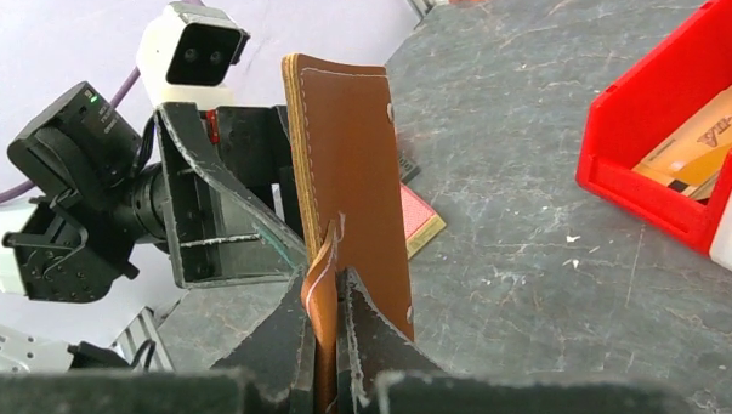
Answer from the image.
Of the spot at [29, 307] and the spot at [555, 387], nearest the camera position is the spot at [555, 387].
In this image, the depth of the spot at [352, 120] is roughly 14.0 centimetres.
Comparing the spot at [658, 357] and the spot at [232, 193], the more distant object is the spot at [658, 357].
